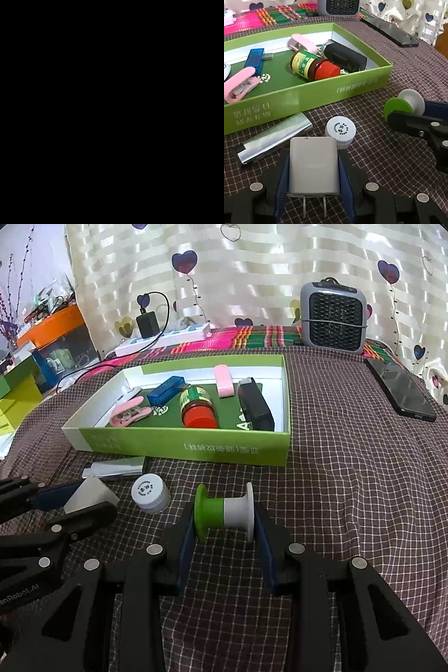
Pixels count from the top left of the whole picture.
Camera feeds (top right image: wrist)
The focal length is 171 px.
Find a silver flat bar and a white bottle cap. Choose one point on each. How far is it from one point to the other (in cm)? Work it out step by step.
Silver flat bar: pixel (274, 141), depth ≈ 14.2 cm
White bottle cap: pixel (341, 129), depth ≈ 14.4 cm
Difference across the image ≈ 5.8 cm
Depth difference = 14.4 − 14.2 = 0.2 cm
Distance = √(difference across the image² + depth difference²) = √(5.8² + 0.2²) = 5.8 cm
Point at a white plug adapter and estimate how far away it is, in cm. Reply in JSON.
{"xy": [313, 165], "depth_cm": 10.4}
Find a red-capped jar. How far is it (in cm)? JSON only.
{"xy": [312, 66], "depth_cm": 18.4}
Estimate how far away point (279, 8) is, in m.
0.454
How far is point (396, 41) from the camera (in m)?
0.321
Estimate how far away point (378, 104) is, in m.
0.191
